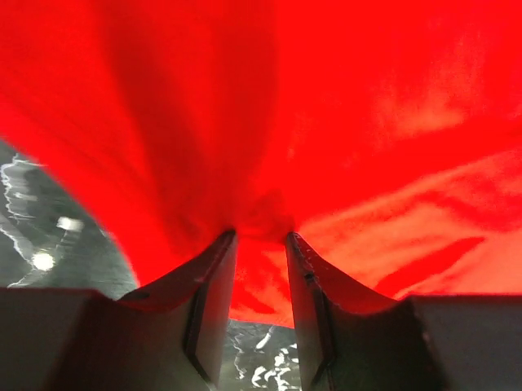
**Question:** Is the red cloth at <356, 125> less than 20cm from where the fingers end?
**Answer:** Yep.

